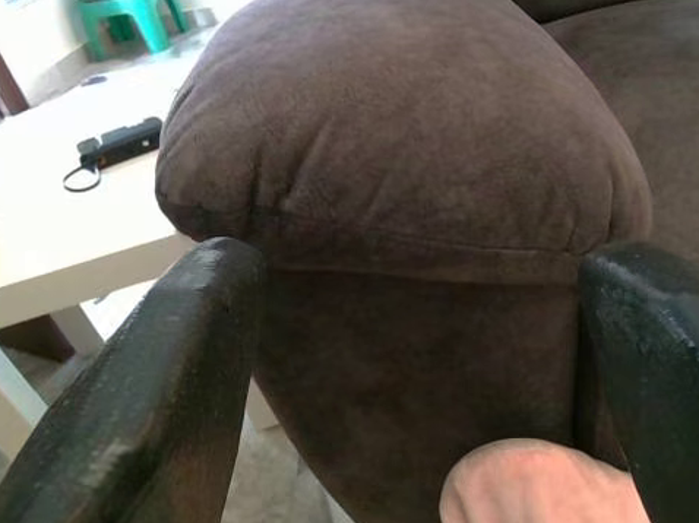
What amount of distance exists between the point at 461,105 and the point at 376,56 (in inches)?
1.83

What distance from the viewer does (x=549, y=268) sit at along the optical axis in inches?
11.22

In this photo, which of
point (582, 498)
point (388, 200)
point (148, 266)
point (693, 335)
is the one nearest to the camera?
point (693, 335)

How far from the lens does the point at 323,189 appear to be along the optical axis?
10.32 inches

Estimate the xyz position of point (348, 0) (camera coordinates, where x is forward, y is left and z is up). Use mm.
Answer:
(319, 0, 145)

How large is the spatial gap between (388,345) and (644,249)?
284 mm

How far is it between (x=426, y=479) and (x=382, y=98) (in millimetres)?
314

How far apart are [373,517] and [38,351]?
76.6cm

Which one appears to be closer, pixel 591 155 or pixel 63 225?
pixel 591 155

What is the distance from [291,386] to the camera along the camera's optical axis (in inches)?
15.99

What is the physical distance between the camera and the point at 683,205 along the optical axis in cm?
35.8

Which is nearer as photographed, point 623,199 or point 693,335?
point 693,335

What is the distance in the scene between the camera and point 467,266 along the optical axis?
281 mm

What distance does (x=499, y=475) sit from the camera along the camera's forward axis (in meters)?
0.37

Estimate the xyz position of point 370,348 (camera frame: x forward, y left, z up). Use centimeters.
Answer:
(36.9, -1.4, -5.3)

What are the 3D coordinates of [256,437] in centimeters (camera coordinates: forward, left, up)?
(84.4, 12.8, -24.4)

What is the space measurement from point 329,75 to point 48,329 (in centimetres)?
90.9

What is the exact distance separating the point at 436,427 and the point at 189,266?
1.174ft

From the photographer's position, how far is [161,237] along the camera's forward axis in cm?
62.2

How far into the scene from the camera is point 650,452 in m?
0.08

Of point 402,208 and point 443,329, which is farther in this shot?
point 443,329

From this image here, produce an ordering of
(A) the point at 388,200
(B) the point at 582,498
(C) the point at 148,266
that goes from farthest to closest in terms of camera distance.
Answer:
(C) the point at 148,266 > (B) the point at 582,498 > (A) the point at 388,200

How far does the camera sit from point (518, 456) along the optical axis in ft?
1.22
